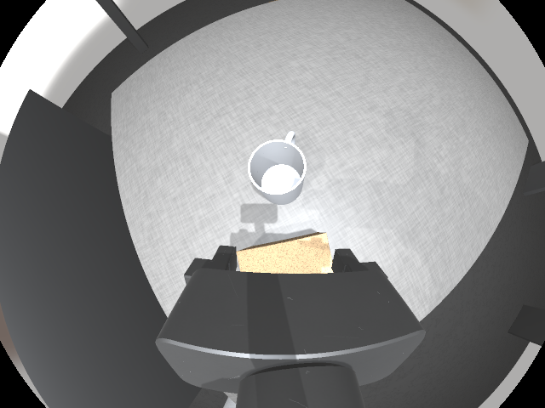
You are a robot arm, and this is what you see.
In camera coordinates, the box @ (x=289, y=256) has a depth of 24 centimetres.
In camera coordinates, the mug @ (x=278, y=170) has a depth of 35 centimetres.
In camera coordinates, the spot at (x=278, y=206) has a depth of 34 centimetres.
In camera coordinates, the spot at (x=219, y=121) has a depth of 38 centimetres.
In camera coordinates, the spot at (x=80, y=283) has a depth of 28 centimetres.
